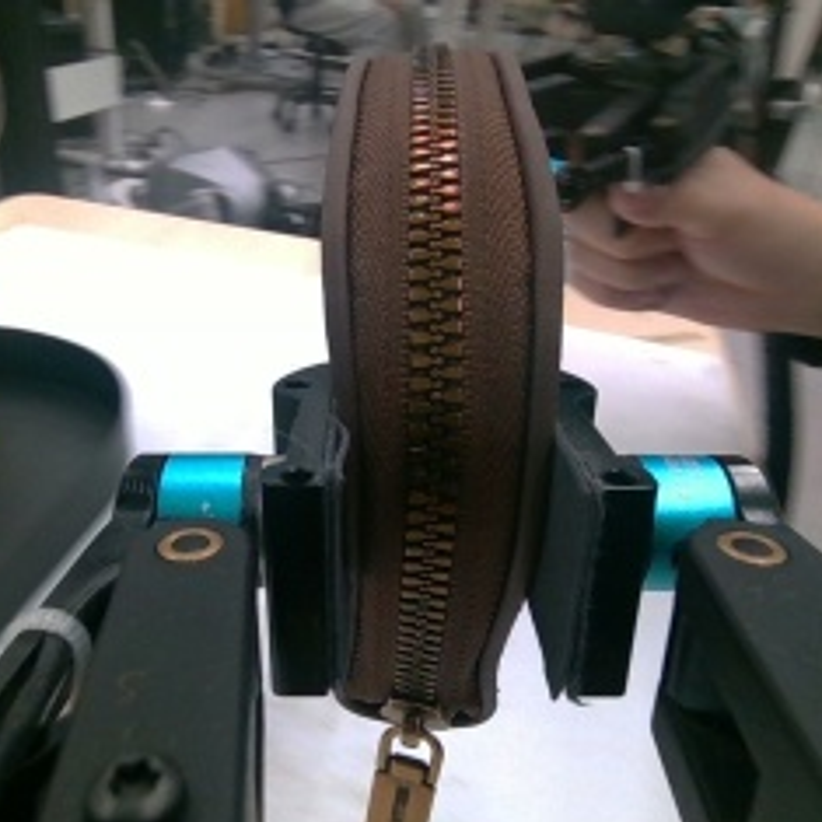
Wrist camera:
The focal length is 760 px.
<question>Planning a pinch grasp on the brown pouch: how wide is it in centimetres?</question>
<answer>About 2.5 centimetres</answer>
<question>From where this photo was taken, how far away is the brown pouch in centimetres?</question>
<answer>About 8.6 centimetres</answer>
